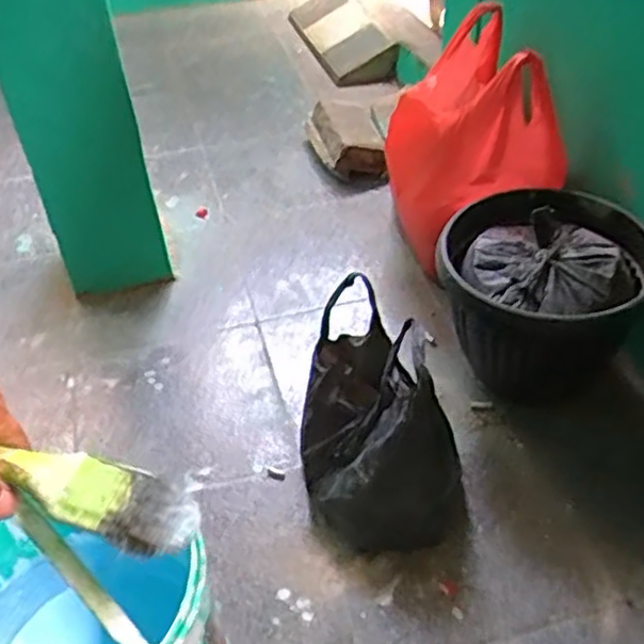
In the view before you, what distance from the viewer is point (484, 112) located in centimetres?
110.6

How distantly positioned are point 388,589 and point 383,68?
146.2cm

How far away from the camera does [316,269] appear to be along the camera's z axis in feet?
4.57

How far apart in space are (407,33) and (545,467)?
54.92 inches

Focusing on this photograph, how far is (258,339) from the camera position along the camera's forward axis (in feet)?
4.18

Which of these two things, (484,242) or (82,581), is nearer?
(82,581)

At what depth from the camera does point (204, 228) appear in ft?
5.05

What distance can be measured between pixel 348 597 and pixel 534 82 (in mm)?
758

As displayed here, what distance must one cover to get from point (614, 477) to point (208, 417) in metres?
0.59

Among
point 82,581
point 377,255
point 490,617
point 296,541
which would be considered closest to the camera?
point 82,581

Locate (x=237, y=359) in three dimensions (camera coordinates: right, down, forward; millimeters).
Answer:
(-141, 63, 1235)

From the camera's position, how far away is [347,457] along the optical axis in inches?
37.70

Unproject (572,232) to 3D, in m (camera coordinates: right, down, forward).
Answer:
(0.362, -0.129, 1.080)

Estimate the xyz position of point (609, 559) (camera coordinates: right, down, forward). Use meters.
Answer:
(0.358, 0.295, 0.928)

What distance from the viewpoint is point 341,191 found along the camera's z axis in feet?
5.22

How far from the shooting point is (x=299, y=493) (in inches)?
40.14

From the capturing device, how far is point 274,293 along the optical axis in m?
1.37

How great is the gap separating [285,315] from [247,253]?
22.4cm

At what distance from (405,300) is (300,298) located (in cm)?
18.9

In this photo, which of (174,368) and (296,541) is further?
(174,368)

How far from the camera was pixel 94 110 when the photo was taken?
1.11m

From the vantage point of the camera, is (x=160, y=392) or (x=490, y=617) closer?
(x=490, y=617)

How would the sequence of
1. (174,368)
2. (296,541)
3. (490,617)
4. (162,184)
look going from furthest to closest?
(162,184) > (174,368) > (296,541) > (490,617)
